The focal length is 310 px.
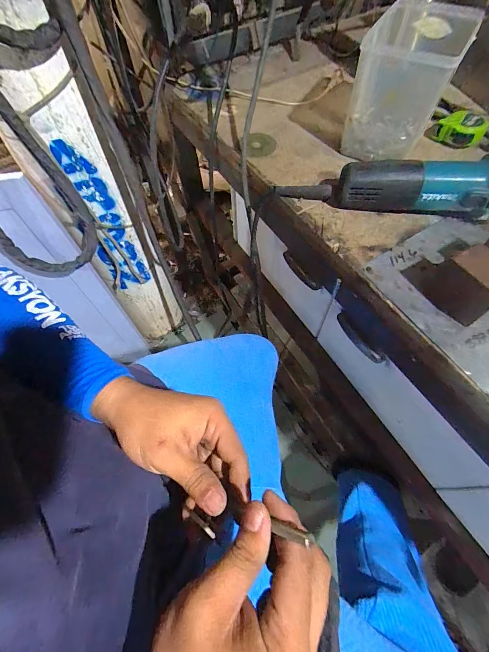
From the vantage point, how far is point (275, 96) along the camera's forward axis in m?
0.615

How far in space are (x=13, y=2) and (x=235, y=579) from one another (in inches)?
28.13

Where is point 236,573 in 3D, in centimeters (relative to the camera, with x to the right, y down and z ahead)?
(-0.5, 15.5, 20.3)

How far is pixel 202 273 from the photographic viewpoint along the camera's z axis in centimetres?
142.3

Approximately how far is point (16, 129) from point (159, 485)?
610 millimetres

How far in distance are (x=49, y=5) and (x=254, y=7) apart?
36.6 cm

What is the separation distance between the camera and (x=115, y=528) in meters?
0.255

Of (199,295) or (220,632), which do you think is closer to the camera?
(220,632)

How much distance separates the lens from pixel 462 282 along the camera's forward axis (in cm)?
36.1

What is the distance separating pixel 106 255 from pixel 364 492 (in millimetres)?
834

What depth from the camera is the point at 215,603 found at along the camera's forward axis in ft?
0.628

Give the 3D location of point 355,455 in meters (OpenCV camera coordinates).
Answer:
(0.333, 0.383, 0.955)

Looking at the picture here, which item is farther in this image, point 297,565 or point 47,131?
point 47,131

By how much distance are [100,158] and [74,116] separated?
0.093m

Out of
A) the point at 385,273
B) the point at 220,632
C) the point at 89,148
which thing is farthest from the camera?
the point at 89,148

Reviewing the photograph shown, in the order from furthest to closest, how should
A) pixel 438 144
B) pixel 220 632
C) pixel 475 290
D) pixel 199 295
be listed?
pixel 199 295 → pixel 438 144 → pixel 475 290 → pixel 220 632

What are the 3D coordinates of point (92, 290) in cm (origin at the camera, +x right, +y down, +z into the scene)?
(-41.5, -9.9, 84.2)

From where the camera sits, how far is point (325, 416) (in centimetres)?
102.8

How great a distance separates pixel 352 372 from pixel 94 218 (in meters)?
0.673

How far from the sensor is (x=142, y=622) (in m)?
0.261

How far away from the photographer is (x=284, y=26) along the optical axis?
0.841 m

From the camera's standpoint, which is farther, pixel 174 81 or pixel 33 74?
pixel 174 81

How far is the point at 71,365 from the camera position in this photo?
11.88 inches
